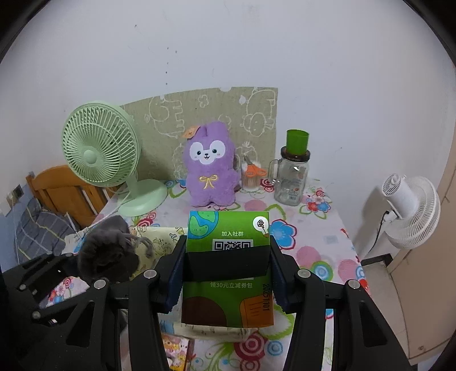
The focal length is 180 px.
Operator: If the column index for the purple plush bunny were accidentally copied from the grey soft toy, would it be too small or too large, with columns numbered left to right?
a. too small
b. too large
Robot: a
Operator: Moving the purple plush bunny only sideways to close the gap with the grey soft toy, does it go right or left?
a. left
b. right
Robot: a
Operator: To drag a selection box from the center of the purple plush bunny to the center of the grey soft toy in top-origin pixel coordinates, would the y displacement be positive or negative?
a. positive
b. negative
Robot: a
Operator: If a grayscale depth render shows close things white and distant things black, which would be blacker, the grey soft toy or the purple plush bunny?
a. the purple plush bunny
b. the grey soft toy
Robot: a
